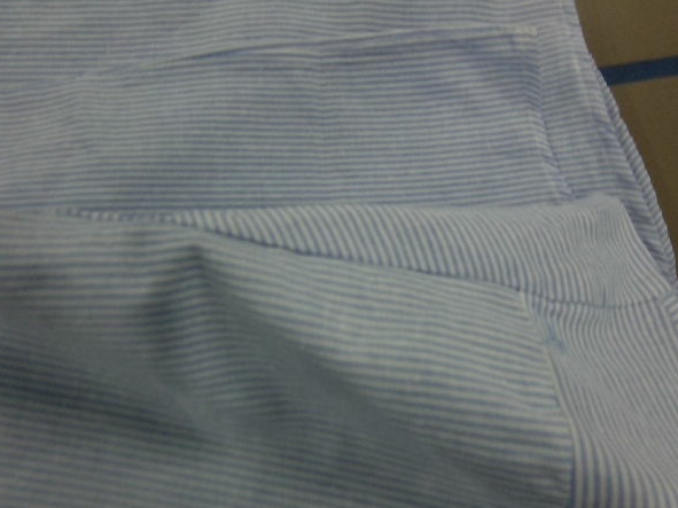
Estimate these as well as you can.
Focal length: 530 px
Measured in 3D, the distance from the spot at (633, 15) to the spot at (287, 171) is 18.1 cm.
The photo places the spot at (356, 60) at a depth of 21.3 cm.
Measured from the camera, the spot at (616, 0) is 24.6 cm away.
